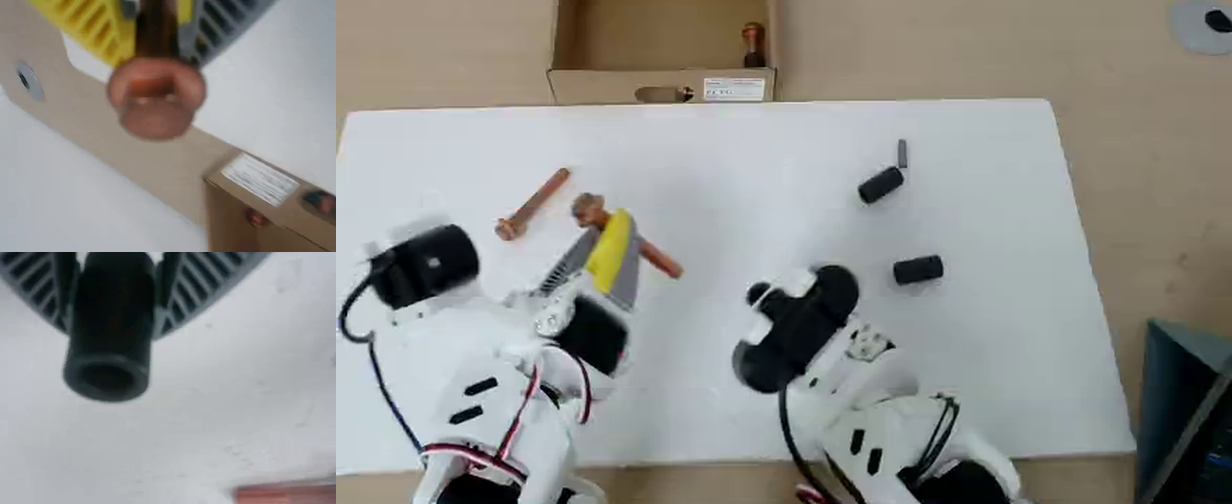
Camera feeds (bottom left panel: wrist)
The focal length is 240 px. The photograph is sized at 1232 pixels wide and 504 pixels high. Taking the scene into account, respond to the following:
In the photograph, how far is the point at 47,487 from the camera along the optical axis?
0.657ft

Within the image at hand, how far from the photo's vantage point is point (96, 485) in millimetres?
199

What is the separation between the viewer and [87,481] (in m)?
0.20
